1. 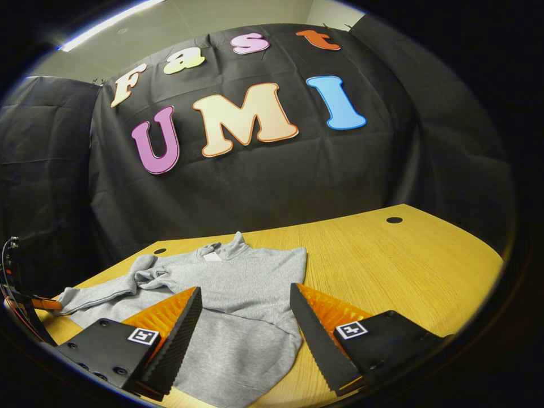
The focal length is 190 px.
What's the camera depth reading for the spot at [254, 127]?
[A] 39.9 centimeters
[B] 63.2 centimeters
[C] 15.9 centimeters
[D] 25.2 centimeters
B

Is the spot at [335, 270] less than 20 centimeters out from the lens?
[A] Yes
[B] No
B

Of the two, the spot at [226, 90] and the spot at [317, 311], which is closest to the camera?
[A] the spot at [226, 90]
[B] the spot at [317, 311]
B

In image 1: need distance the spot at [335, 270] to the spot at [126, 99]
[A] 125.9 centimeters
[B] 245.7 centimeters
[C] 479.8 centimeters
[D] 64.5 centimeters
A

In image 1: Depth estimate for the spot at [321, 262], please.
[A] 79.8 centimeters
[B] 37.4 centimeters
B

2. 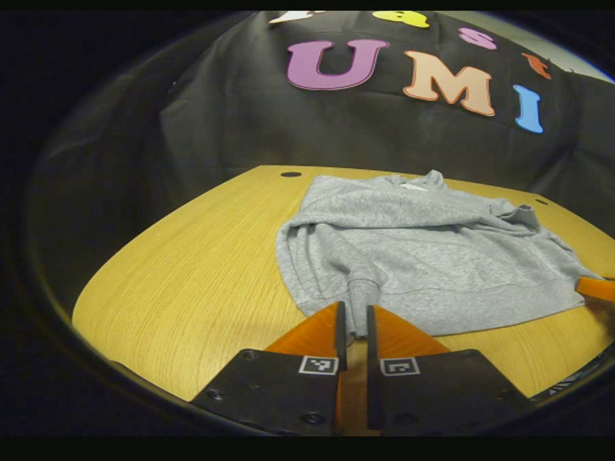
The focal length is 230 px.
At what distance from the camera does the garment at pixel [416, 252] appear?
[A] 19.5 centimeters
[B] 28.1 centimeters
A

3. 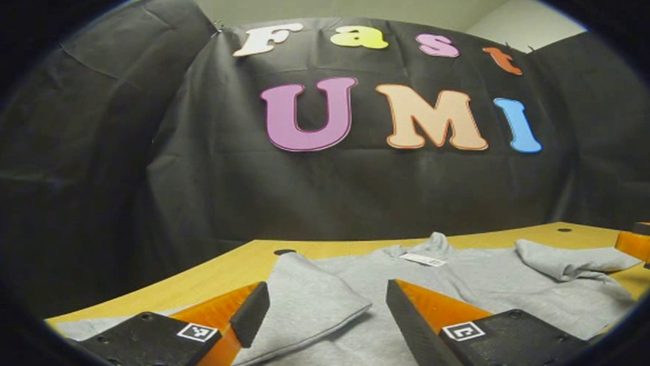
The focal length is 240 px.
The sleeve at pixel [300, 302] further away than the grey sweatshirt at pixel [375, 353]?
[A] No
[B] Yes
B

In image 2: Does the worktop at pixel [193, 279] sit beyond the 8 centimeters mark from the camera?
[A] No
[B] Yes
B

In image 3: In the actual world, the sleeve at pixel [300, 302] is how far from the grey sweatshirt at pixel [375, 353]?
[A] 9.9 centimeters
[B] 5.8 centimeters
A

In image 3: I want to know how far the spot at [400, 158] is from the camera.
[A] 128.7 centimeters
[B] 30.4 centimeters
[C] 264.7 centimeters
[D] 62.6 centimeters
D

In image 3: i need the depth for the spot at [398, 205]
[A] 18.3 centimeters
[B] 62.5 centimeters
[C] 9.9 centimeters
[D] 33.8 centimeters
B

